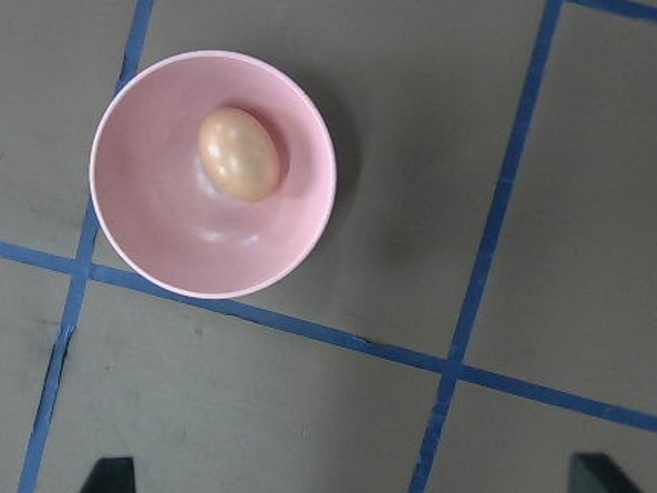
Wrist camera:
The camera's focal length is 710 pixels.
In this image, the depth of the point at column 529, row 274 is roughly forty-five centimetres.
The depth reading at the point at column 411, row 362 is forty-five centimetres.
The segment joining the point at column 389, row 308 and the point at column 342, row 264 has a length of four centimetres.
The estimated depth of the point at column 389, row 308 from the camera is forty-five centimetres.
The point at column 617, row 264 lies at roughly forty-four centimetres from the camera.
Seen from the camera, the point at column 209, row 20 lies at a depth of forty-three centimetres.
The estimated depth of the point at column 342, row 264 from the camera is forty-five centimetres.
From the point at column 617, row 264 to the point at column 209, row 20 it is twenty-nine centimetres.
